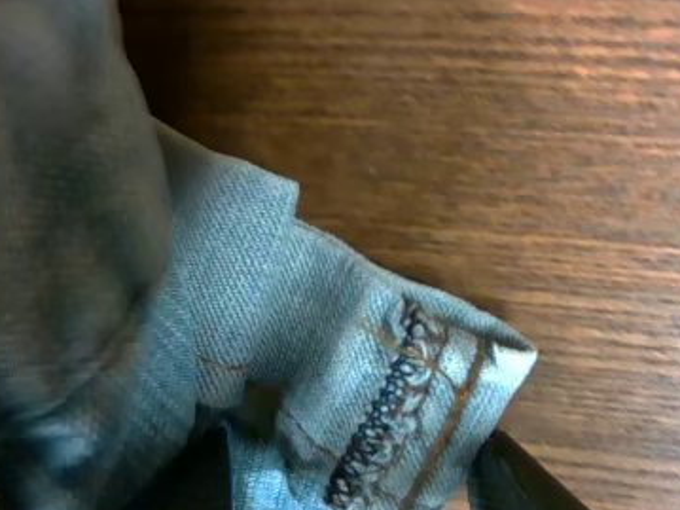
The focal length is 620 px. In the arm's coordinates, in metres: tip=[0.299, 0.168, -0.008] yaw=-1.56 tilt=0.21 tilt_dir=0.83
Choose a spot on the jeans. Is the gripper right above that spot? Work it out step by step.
Jeans: pixel (408, 395)
Spot straight below the gripper: (362, 456)
Error right in the image ~ 0.007 m
Error up in the image ~ 0.012 m
Image right, in the arm's axes = (cos(yaw), sin(yaw)) = (cos(-1.56), sin(-1.56)) = (0.011, -1.000)
Image up, in the arm's axes = (-sin(yaw), cos(yaw)) = (1.000, 0.011)
Move = error right * image right + error up * image up = 0.007 * (0.011, -1.000) + 0.012 * (1.000, 0.011) = (0.012, -0.007) m
New position = tip + move = (0.299, 0.168) + (0.012, -0.007) = (0.311, 0.161) m
Distance to move = sqrt(0.012**2 + (-0.007)**2) = 0.014 m
Lined up (within 0.02 m)? 0.014 < 0.02, so yes
